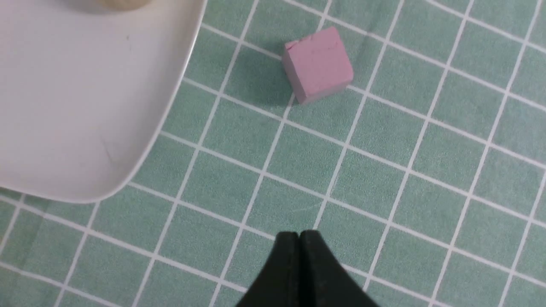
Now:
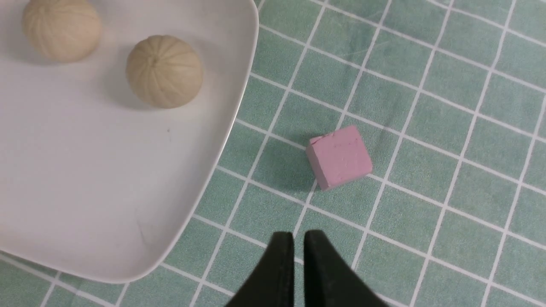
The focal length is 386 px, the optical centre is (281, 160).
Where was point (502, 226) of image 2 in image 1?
[486, 138]
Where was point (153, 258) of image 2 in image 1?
[121, 176]
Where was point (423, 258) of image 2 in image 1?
[403, 172]
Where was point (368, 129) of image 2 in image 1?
[350, 36]
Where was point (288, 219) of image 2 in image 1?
[265, 136]
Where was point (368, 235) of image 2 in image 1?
[348, 150]
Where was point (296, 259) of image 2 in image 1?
[273, 176]
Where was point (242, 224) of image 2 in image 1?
[215, 142]
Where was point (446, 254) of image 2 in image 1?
[427, 167]
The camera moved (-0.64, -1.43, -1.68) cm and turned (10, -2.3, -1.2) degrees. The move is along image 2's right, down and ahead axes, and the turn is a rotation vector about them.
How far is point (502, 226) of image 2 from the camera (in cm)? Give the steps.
Match in image 1: (486, 138)
Lens distortion: small
Without the rotation = (486, 138) rotated by (-10, 2.3, 1.2) degrees = (507, 210)
Disparity in y = 210 - 226 = -16 px
Pixels from centre = 210 - 160 = 50 px
Depth = (focal length * move down - pixels from centre * move ahead) / disparity = (386 * (-1.43) - 50 * (-1.68)) / (-16) = (-551.98 - (-84)) / (-16) = -467.98 / (-16) = 29.2 cm
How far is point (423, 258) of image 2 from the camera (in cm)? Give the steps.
Match in image 1: (403, 172)
Lens distortion: small
Without the rotation = (403, 172) rotated by (-10, 2.3, 1.2) degrees = (422, 244)
Disparity in y = 244 - 258 = -14 px
Pixels from centre = 244 - 160 = 84 px
Depth = (focal length * move down - pixels from centre * move ahead) / disparity = (386 * (-1.43) - 84 * (-1.68)) / (-14) = (-551.98 - (-141.12)) / (-14) = -410.86 / (-14) = 29.3 cm
